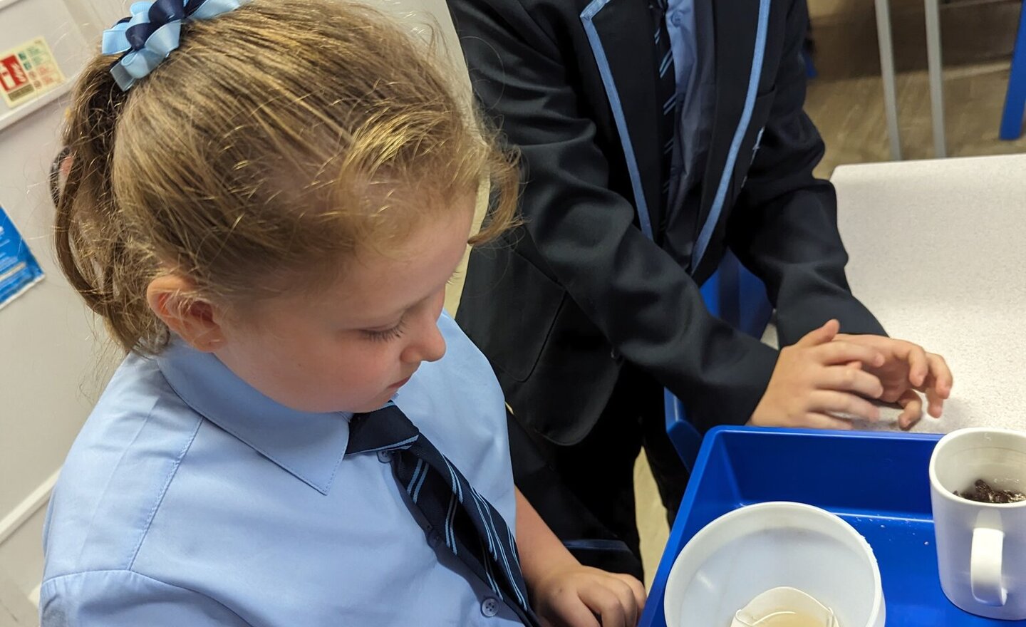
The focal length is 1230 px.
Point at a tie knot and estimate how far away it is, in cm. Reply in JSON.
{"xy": [380, 431], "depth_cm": 71.1}
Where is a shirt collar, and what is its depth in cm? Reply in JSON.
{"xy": [258, 417], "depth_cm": 67.0}
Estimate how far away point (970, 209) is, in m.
0.98
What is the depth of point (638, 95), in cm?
84.7
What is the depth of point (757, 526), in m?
0.71
